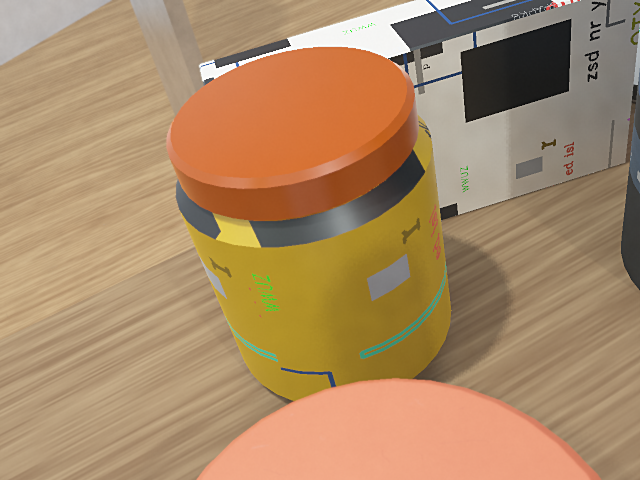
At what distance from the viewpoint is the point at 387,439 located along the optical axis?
104 millimetres

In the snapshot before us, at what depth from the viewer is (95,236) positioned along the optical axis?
5.179 ft

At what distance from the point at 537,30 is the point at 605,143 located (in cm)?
6.9

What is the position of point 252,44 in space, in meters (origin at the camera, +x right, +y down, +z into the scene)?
(-0.213, -0.617, 2.186)

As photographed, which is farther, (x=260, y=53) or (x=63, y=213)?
(x=63, y=213)

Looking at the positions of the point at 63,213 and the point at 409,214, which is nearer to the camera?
the point at 409,214

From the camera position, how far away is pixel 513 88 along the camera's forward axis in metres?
0.272

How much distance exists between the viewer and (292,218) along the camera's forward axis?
18.8cm

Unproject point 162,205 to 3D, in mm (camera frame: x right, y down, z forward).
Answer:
(-368, -81, 1617)

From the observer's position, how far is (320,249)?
190 millimetres

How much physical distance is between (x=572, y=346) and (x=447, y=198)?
0.085m

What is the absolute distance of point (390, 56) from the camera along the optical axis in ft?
0.825

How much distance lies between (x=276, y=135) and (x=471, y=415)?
0.368 ft

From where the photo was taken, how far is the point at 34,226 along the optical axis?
65.35 inches

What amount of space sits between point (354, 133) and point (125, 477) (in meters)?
0.144

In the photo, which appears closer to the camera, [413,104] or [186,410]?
[413,104]

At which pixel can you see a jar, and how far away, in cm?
(316, 217), 18.8 cm

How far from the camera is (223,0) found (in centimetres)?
252.3
